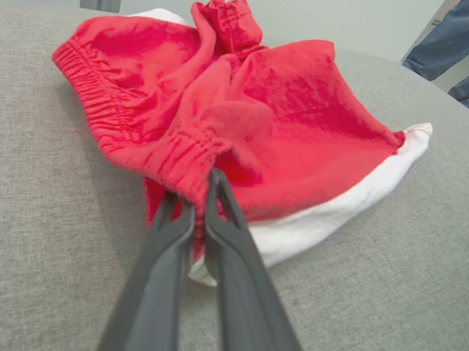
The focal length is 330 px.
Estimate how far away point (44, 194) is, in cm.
16.4
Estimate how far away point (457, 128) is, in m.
0.41
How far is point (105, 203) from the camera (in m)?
0.17
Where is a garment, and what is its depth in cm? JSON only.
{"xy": [284, 138], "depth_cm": 24.5}
